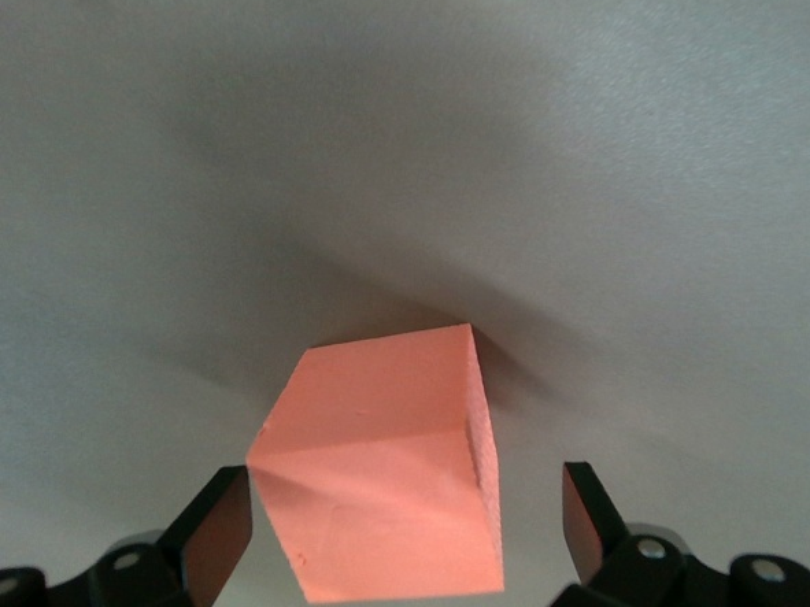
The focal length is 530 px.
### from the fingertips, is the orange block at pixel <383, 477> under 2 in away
yes

